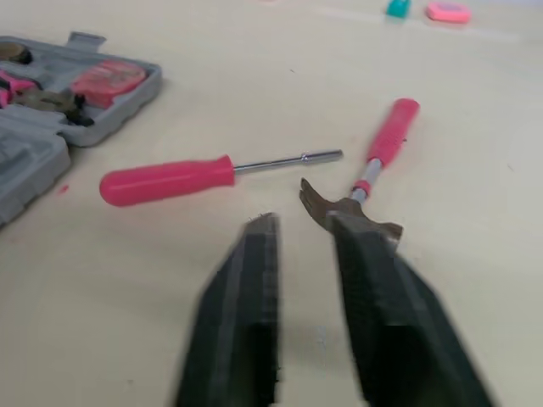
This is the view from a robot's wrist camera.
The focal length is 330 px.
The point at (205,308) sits sixty-three millimetres from the camera.
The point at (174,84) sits three hundred seventeen millimetres from the camera.
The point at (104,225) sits two hundred two millimetres from the camera.
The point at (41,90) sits two hundred eighty-seven millimetres from the camera.
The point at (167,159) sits two hundred forty-five millimetres from the camera.
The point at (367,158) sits two hundred fifty-one millimetres from the camera.
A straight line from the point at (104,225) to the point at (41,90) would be one hundred seventy millimetres long.
